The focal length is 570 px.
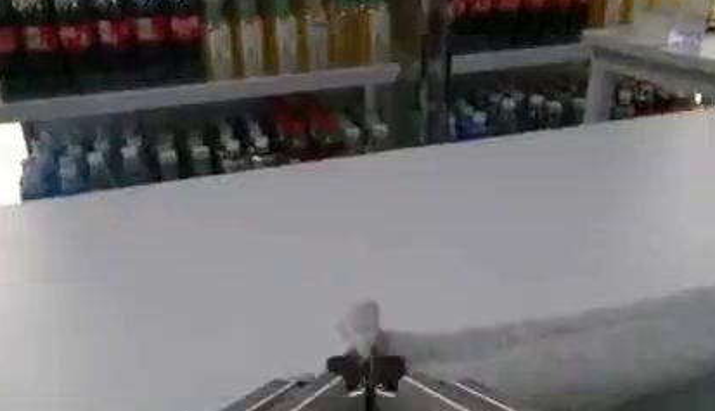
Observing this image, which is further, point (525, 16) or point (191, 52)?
point (525, 16)

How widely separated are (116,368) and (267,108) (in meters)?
1.230

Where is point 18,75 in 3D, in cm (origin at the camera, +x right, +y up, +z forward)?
(-69.1, 26.4, 113.1)

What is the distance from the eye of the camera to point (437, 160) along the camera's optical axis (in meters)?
0.567

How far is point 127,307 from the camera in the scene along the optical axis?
35.0 cm

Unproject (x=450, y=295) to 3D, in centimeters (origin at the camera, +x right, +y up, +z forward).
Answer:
(5.7, -5.6, 35.7)

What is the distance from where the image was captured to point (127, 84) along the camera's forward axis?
1.182 metres

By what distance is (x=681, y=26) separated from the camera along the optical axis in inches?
43.28

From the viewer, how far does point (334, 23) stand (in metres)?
1.283

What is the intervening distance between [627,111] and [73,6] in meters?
1.370

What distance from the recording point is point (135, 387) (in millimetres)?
284

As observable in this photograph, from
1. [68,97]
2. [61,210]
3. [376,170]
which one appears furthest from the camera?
[68,97]

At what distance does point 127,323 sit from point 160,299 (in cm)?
2.8

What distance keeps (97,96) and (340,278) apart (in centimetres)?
98.7

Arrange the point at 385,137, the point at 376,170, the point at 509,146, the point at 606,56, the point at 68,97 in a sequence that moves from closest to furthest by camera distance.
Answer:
the point at 376,170, the point at 509,146, the point at 68,97, the point at 606,56, the point at 385,137

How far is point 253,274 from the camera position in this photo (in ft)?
1.252

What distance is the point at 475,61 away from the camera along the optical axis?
1.398 meters

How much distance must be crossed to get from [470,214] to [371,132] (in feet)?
3.233

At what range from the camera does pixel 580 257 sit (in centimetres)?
39.7

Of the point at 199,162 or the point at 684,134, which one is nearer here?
the point at 684,134

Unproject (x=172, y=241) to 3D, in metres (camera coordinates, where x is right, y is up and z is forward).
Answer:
(-0.141, -0.028, 0.427)

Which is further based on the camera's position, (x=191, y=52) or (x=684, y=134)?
(x=191, y=52)

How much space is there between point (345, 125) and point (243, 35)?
332mm
